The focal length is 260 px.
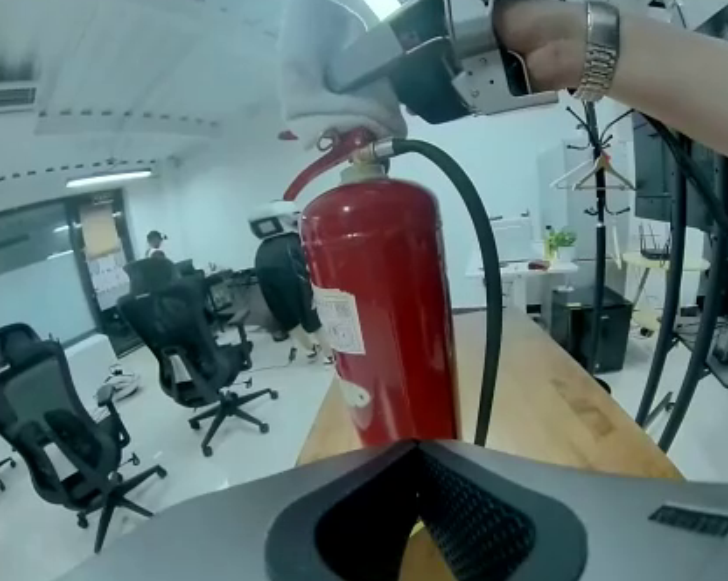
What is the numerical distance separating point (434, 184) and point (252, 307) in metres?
2.652

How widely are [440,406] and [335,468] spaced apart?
179 millimetres

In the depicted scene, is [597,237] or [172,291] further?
[172,291]

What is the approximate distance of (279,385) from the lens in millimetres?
2110

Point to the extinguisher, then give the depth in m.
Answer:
(380, 308), 0.199 m

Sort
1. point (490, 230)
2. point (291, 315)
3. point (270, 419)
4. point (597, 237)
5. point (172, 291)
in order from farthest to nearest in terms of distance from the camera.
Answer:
point (291, 315) → point (270, 419) → point (172, 291) → point (597, 237) → point (490, 230)

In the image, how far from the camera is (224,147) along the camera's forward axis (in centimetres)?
330.9

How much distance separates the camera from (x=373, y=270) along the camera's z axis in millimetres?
192

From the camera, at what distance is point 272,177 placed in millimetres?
3111

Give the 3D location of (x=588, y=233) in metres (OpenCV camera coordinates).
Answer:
(1.495, -0.410, 1.376)

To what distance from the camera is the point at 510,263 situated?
1376 millimetres

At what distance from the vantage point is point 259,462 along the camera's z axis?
134.5 centimetres

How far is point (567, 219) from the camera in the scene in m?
1.412

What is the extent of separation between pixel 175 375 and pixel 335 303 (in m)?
1.585

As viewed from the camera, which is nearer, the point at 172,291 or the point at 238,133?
the point at 172,291

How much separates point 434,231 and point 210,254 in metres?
4.526

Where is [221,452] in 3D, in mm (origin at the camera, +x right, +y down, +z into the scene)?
(-931, 992, 1454)

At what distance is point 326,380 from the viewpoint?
207.1 centimetres
